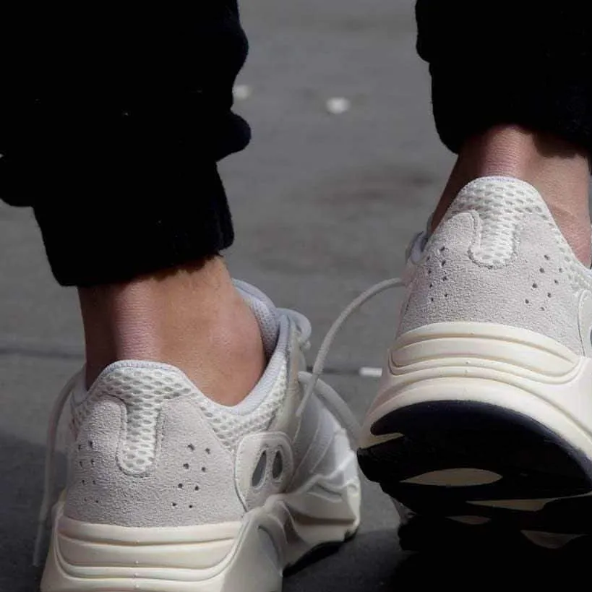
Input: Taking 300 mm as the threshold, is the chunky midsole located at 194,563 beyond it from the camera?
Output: Yes
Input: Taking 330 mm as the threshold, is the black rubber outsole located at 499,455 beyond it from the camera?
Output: Yes
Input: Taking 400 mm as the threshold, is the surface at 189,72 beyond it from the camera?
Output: Yes
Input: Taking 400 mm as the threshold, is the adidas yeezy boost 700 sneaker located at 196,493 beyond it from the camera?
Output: Yes
